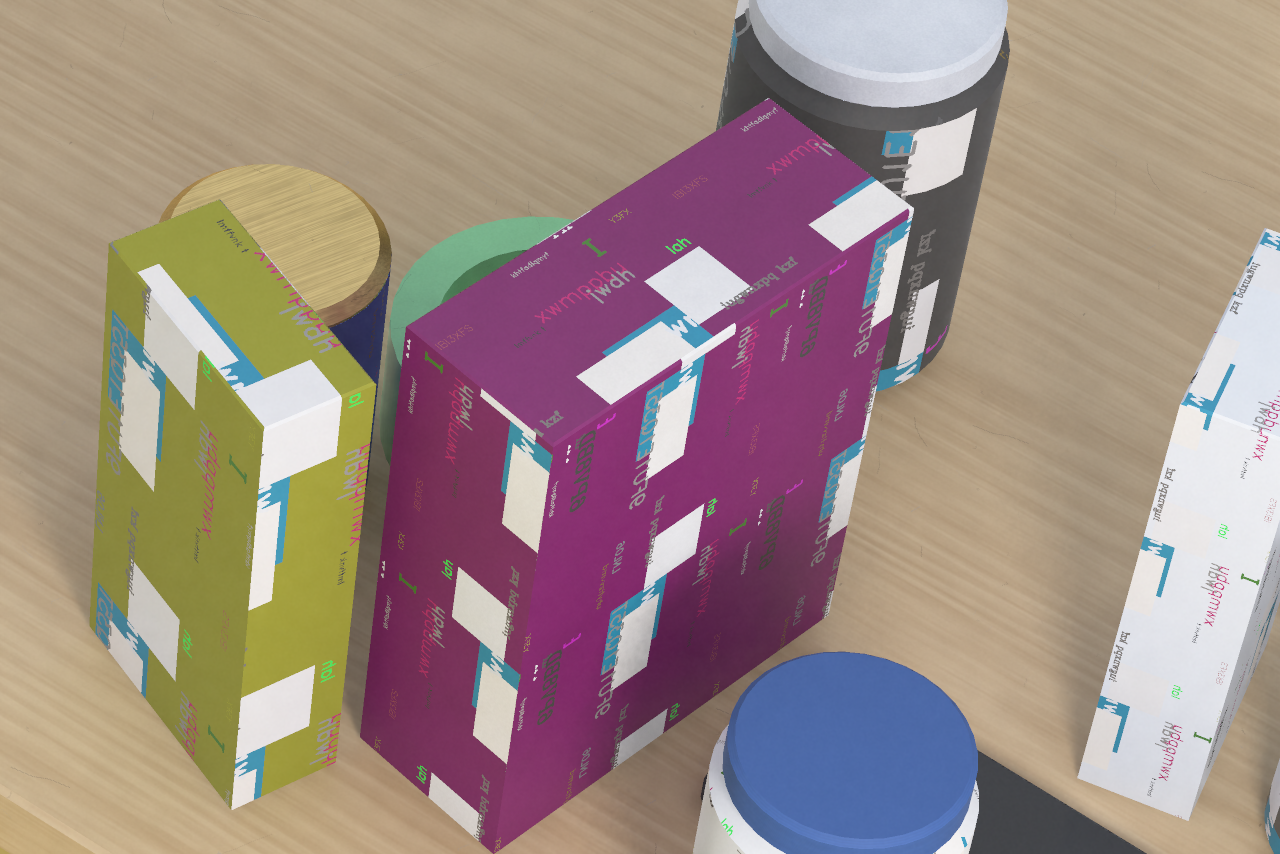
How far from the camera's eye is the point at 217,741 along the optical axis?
1.588m

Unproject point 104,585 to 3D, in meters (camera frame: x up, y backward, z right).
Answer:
(-0.049, -1.620, -0.167)

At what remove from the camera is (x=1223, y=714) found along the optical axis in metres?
1.613

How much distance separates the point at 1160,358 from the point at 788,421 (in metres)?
0.249

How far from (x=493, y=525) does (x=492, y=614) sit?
3.6cm

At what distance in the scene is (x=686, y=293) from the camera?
4.950ft

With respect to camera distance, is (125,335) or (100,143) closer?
(125,335)

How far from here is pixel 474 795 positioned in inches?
62.61

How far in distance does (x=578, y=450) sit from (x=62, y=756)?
0.229m

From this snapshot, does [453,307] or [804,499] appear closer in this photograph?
[453,307]

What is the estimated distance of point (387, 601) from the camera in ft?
5.156

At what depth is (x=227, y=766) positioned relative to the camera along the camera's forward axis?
5.213 ft

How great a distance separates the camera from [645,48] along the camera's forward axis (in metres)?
1.854

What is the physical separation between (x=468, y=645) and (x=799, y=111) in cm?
22.0

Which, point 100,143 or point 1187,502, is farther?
point 100,143

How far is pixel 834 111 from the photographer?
164.9cm

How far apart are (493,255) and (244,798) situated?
0.216m

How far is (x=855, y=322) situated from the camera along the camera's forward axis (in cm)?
156.2

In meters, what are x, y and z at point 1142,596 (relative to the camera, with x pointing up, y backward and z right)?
(-0.052, -1.579, 0.153)

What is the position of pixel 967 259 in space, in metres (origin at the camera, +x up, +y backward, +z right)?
(0.058, -1.800, 0.114)

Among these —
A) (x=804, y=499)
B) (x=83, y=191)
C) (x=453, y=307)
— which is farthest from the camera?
(x=83, y=191)

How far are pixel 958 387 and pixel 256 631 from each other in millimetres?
319

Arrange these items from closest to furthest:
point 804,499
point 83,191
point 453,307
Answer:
point 453,307 → point 804,499 → point 83,191
